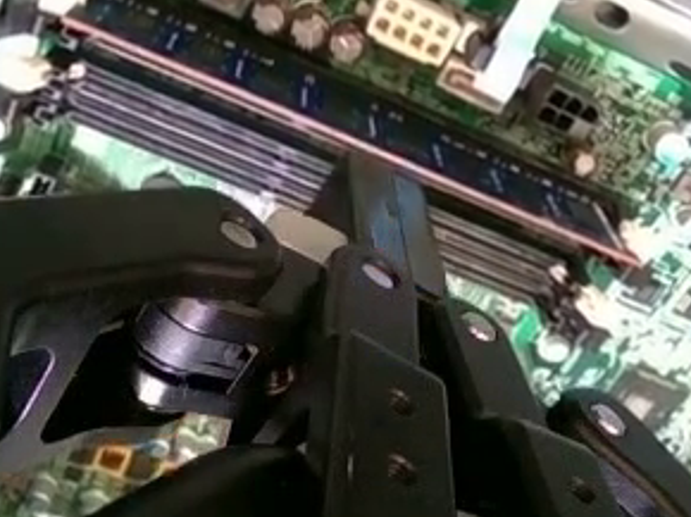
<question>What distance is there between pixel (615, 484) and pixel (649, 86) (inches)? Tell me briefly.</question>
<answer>About 5.5 inches, straight-line.</answer>
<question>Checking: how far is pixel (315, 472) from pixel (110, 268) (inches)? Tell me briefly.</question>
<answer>About 1.2 inches, straight-line.</answer>
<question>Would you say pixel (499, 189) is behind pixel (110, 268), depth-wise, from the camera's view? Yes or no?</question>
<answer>Yes</answer>
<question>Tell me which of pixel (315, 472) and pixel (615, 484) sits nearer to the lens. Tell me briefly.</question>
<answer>Pixel (315, 472) is nearer.</answer>
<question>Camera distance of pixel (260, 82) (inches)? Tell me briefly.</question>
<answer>The camera is 7.8 inches from pixel (260, 82).</answer>
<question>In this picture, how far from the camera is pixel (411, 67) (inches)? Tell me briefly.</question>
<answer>Somewhere near 8.7 inches.</answer>
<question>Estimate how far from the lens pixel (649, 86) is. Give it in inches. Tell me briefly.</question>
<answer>Depth: 8.9 inches.</answer>
